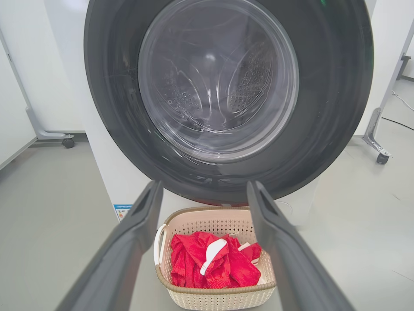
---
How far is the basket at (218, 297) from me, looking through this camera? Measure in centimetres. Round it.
Approx. 38 centimeters.
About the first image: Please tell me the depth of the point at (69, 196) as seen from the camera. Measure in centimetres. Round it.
Approx. 80 centimeters.
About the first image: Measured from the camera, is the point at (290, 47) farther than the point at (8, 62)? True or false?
False.
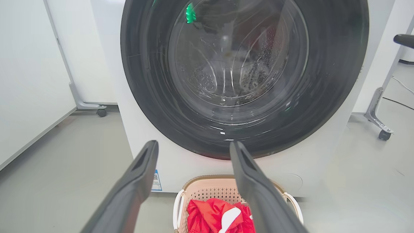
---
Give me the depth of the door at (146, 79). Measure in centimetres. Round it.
Approx. 38 centimeters.
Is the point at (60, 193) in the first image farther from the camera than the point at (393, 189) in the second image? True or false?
True.
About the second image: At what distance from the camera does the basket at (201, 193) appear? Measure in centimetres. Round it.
Approx. 51 centimeters.
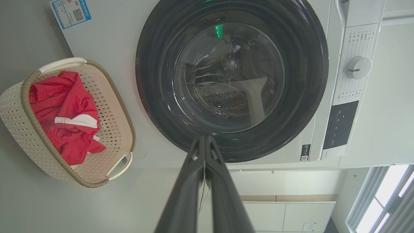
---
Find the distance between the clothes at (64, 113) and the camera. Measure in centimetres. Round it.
Approx. 32 centimeters.
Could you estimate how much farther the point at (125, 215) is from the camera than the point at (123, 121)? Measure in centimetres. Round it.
Approx. 16 centimeters.
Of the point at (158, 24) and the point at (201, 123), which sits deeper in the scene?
The point at (201, 123).
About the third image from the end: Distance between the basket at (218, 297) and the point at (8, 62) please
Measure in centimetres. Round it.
Approx. 125 centimeters.
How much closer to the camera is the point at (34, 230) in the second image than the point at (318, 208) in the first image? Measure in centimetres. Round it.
27 centimeters.
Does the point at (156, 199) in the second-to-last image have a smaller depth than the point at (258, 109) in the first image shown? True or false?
False.
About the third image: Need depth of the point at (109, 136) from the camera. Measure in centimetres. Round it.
Approx. 47 centimeters.
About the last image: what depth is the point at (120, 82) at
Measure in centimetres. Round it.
Approx. 42 centimeters.
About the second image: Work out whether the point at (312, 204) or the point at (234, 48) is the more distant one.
The point at (312, 204).
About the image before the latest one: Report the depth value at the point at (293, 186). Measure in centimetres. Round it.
Approx. 55 centimeters.
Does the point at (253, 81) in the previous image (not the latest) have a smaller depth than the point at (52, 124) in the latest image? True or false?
False.
